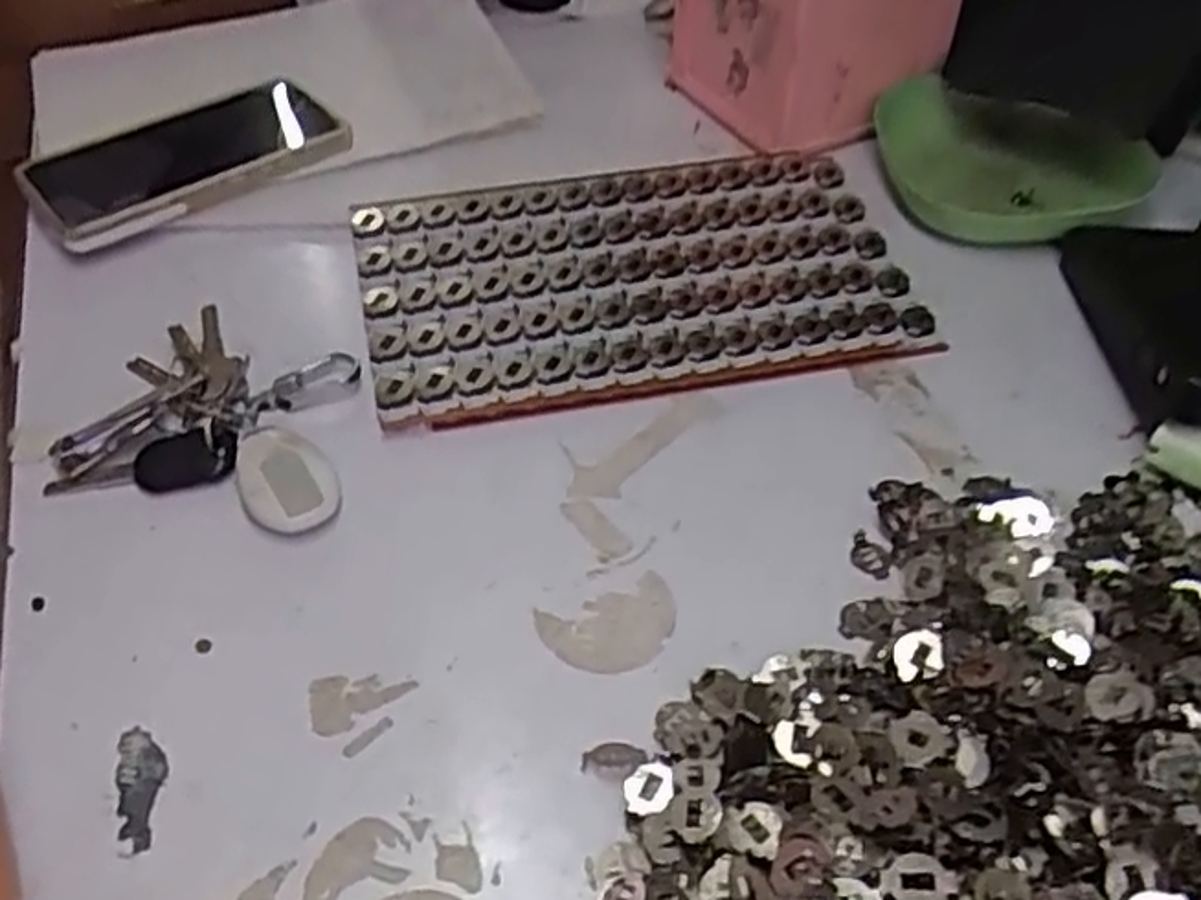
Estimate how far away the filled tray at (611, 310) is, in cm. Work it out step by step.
Edges: (363, 321), (888, 246)
Real size across the line of sight ≈ 26.9 cm
Size in pixels = √((888 − 363)² + (321 − 246)²) = 530 px
Focal length ≈ 1060 px
Distance from the camera = focal length × real size / size in pixels = 1060 × 26.9 / 530 = 53.8 cm
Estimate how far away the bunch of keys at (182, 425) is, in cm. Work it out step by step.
Edges: (43, 488), (325, 488)
Real size across the line of sight ≈ 12.8 cm
Size in pixels = 325 − 43 = 282 px
Distance from the camera = focal length × real size / size in pixels = 1060 × 12.8 / 282 = 48.1 cm
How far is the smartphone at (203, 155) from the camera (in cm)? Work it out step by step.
Edges: (34, 214), (334, 116)
Real size across the line of sight ≈ 18.0 cm
Size in pixels = √((334 − 34)² + (214 − 116)²) = 316 px
Distance from the camera = focal length × real size / size in pixels = 1060 × 18.0 / 316 = 60.4 cm
